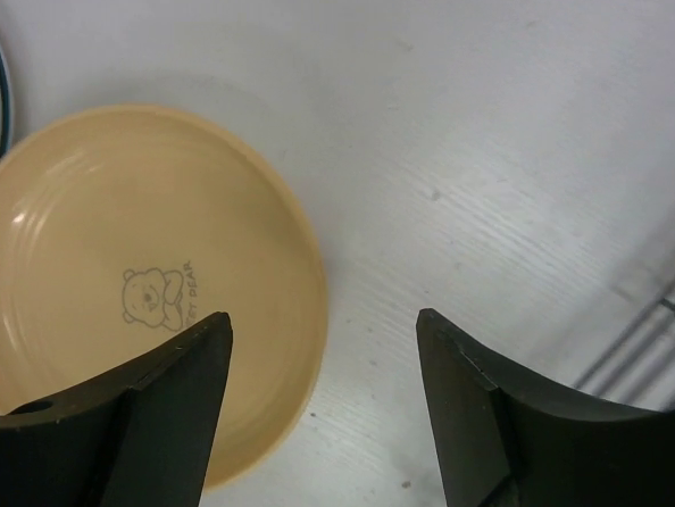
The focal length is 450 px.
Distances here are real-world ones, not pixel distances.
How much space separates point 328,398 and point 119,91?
0.696 feet

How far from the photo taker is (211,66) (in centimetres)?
24.8

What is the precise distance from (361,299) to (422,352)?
11.5cm

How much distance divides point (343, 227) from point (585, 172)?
134mm

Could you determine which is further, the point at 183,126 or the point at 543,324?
the point at 543,324

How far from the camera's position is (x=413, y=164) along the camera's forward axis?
0.246m

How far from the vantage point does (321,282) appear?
229 millimetres

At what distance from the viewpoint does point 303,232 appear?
22.9 cm

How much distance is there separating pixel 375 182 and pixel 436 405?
0.151 m

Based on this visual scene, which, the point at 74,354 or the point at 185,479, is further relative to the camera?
the point at 74,354

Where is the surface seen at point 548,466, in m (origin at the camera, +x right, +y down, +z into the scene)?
(0.027, 0.027, 0.056)

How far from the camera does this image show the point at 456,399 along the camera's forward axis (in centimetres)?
10.0

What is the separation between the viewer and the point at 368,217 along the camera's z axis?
0.251 metres

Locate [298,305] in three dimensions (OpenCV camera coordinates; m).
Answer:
(-0.021, 0.028, 0.242)

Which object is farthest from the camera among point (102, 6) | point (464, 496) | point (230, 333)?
point (102, 6)

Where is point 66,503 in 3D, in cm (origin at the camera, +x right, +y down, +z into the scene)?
(-3.8, 3.5, 6.2)

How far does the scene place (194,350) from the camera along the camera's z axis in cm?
11.2

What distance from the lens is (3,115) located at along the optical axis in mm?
242

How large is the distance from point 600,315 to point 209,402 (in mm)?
221

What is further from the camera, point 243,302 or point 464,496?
point 243,302

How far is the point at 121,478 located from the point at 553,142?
24.6cm

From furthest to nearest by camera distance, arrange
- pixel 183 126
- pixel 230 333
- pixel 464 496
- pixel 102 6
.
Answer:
pixel 102 6 → pixel 183 126 → pixel 230 333 → pixel 464 496

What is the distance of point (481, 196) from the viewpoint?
0.246m
